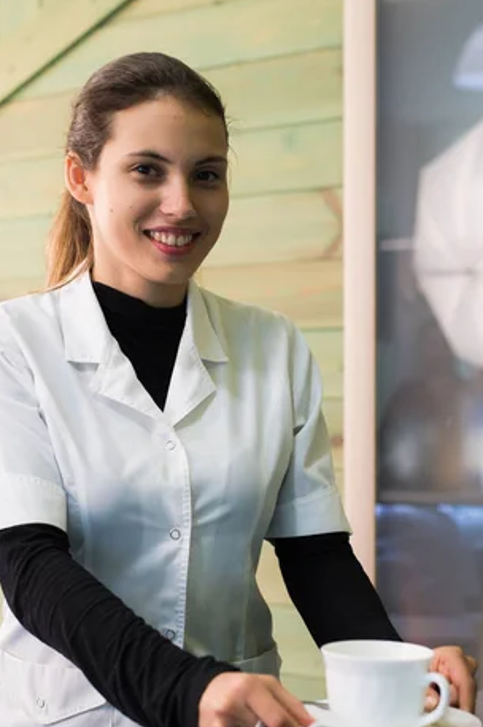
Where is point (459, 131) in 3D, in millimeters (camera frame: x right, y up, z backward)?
(368, 390, -2312)

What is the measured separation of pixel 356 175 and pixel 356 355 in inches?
12.1

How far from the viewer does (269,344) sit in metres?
1.81

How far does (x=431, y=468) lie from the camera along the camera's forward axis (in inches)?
91.1

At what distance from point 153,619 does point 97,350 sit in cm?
33

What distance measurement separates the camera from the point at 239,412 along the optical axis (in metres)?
1.72

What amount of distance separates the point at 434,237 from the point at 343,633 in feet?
3.00

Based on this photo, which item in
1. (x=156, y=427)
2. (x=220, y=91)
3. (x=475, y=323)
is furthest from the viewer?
(x=220, y=91)

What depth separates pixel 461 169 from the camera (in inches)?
90.8

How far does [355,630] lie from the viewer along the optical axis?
1.60 meters

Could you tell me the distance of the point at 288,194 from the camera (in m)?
2.74

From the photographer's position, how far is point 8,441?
1.55 metres

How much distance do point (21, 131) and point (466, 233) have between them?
1263mm

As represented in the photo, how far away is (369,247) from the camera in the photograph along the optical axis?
2.33m

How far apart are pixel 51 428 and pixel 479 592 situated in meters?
0.97

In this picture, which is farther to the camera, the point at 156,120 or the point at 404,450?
the point at 404,450

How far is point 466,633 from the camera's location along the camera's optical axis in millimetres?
2282

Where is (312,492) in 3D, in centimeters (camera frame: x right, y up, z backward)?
(9, -16, -173)

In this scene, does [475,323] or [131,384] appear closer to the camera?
[131,384]

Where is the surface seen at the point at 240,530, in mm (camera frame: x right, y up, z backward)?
(-1, -207, -1685)

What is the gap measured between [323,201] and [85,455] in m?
1.24

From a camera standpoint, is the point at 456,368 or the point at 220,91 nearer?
the point at 456,368

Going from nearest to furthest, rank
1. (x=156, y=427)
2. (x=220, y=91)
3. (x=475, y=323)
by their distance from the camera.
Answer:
1. (x=156, y=427)
2. (x=475, y=323)
3. (x=220, y=91)
